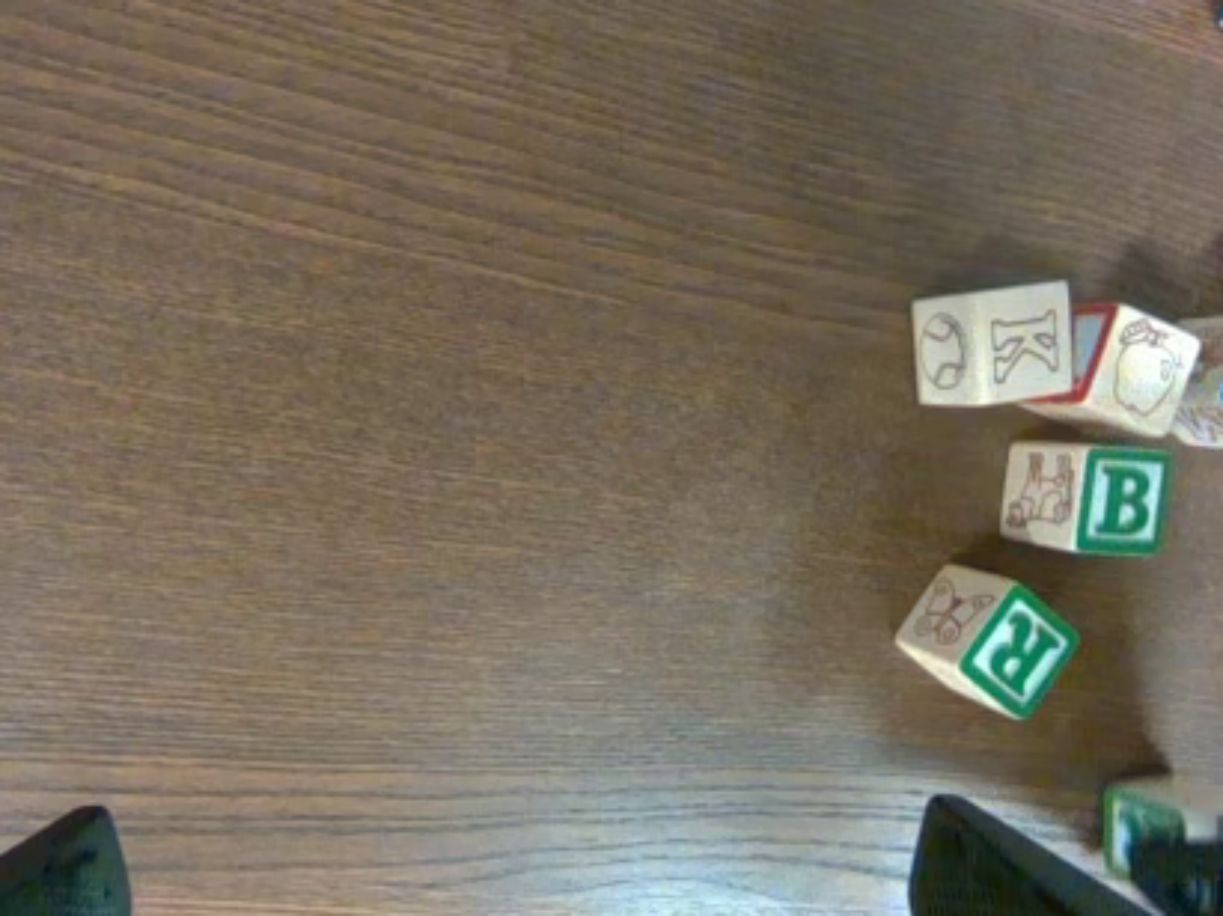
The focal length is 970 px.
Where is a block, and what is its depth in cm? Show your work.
Pixel: (983, 631)
Edges: (955, 688), (1023, 586)
Apparent span = sqrt((1023 - 955)^2 + (688 - 586)^2) = 123 px
Real span: about 3.4 cm
Depth = focal length * real span / apparent span = 970 * 3.4 / 123 = 26.8 cm
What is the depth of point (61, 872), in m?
0.083
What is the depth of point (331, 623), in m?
0.258
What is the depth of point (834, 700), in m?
0.294
